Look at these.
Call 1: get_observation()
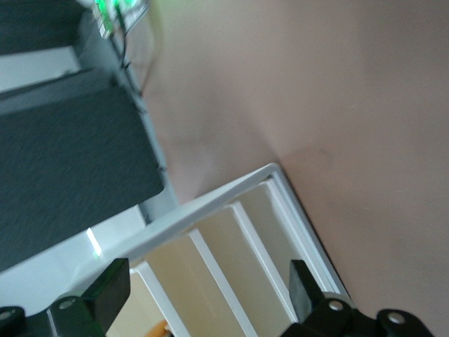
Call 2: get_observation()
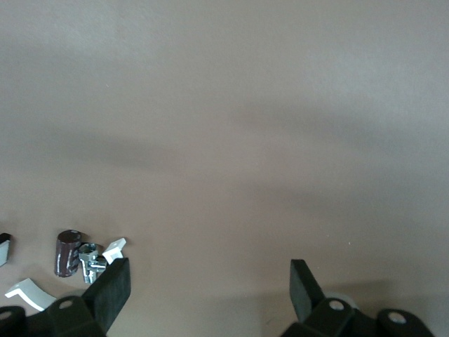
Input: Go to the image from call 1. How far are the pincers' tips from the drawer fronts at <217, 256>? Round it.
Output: Around 7 inches to the drawer fronts at <217, 256>.
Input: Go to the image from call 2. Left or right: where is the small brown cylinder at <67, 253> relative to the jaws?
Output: Left, I think.
